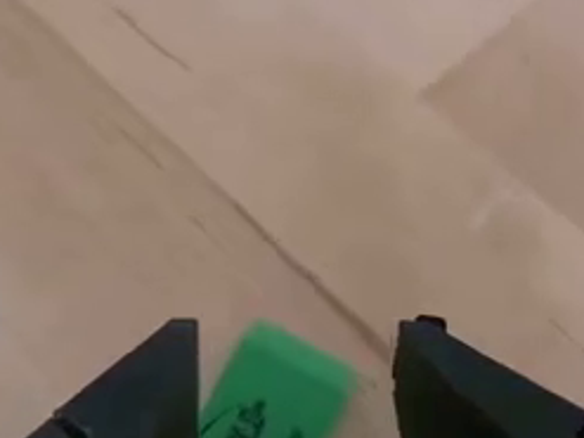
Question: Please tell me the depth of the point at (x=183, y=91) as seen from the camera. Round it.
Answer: Approximately 16 centimeters.

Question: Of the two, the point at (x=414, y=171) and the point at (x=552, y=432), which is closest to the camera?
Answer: The point at (x=552, y=432).

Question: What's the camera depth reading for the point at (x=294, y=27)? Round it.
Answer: Approximately 17 centimeters.

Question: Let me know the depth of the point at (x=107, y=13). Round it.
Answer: Approximately 17 centimeters.

